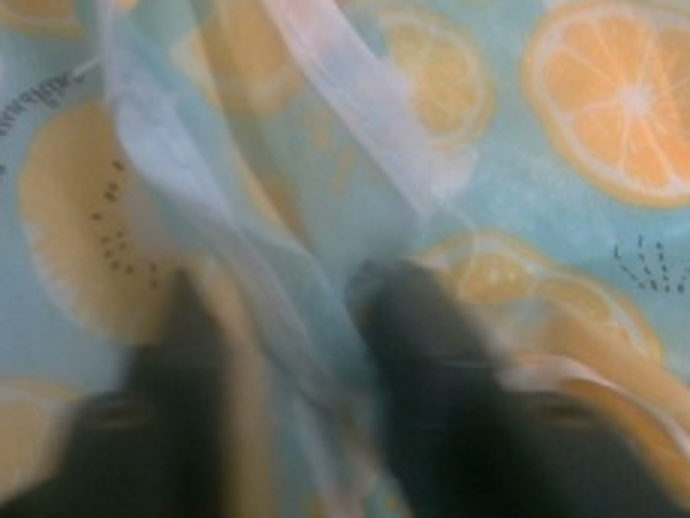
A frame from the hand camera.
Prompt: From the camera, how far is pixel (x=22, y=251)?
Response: 0.093 metres

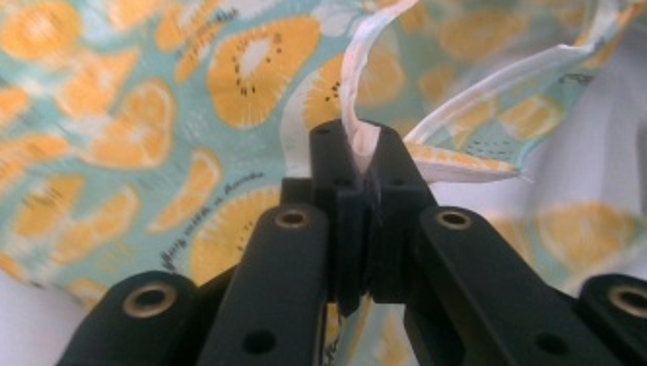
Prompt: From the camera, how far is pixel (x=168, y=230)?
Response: 0.171 metres

